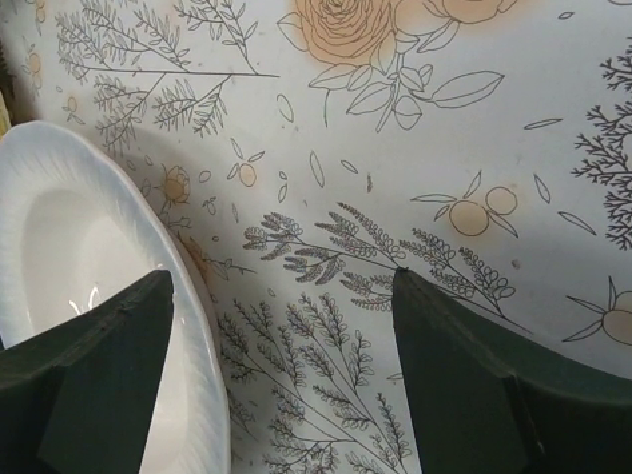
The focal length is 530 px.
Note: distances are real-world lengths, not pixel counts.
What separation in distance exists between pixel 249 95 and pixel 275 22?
0.095 feet

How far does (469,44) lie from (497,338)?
83mm

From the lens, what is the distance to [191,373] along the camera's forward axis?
19.7 cm

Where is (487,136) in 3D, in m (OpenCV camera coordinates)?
(0.047, -0.027, 0.145)

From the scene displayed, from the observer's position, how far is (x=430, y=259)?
16.6 centimetres

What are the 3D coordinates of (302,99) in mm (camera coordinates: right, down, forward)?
(-5, -47, 179)

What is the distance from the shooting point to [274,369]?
225 millimetres

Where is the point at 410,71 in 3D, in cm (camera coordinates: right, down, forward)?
(2.8, -4.8, 15.3)

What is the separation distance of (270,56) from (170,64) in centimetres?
5.7

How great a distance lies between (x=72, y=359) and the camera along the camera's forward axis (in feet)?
0.27

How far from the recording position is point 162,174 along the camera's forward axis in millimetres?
238

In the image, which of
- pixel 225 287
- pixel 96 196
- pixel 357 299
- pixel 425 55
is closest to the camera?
pixel 425 55

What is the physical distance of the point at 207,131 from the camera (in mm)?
212

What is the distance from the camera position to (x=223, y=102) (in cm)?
20.2

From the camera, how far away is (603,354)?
0.466 ft

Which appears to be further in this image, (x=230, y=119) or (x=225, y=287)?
(x=225, y=287)

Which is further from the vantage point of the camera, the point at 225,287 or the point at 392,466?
the point at 225,287

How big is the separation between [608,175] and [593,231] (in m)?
0.01

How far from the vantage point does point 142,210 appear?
0.18 m

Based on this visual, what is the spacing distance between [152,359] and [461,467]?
0.07m

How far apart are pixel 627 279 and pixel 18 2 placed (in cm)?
32.0

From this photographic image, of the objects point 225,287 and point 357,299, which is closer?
point 357,299

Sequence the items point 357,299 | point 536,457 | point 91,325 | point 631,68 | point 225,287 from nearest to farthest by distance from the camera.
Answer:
point 536,457 < point 91,325 < point 631,68 < point 357,299 < point 225,287
